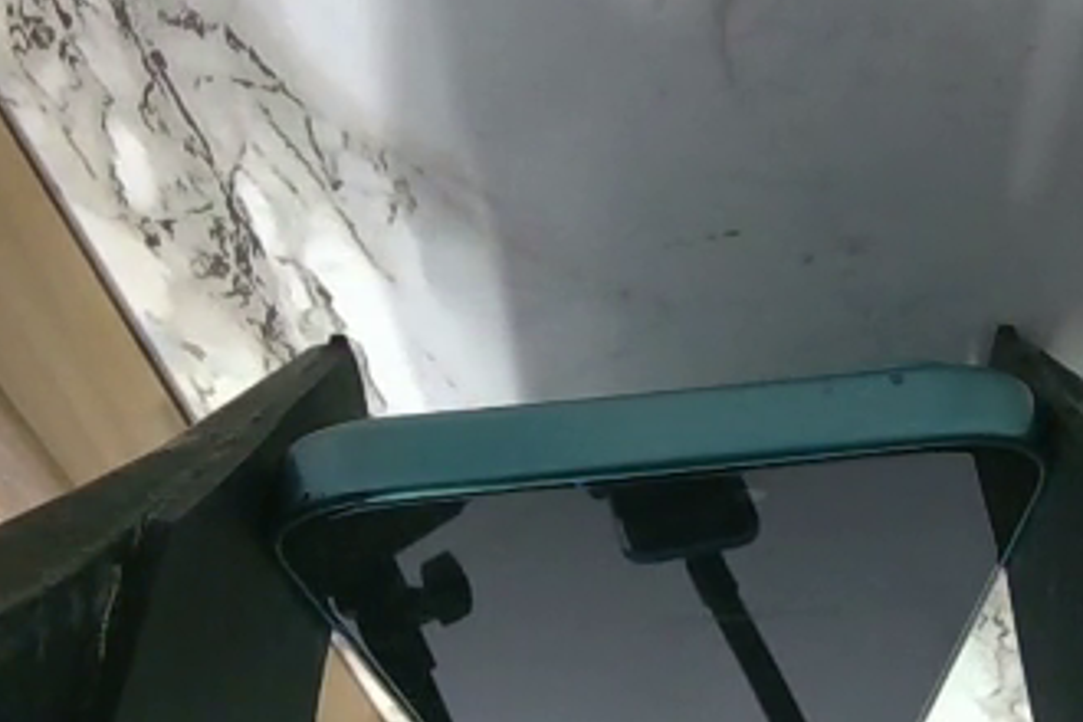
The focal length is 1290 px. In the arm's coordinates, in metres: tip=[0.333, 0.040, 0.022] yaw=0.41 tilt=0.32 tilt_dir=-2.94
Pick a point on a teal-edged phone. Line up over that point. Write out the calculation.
Teal-edged phone: pixel (664, 615)
Spot straight below the gripper: (681, 380)
Error right in the picture: about 0.005 m
Error up in the picture: about -0.014 m
Picture right, in the arm's axes = (cos(yaw), sin(yaw)) = (cos(0.41), sin(0.41)) = (0.917, 0.399)
Picture up, in the arm's axes = (-sin(yaw), cos(yaw)) = (-0.399, 0.917)
Move = error right * picture right + error up * picture up = 0.005 * (0.917, 0.399) + (-0.014) * (-0.399, 0.917) = (0.010, -0.011) m
Target = tip + move = (0.333, 0.040) + (0.010, -0.011) = (0.343, 0.029) m
Distance to move = sqrt(0.010^2 + (-0.011)^2) = 0.015 m
Lined up already (within 0.02 m)? 0.015 < 0.02, so yes
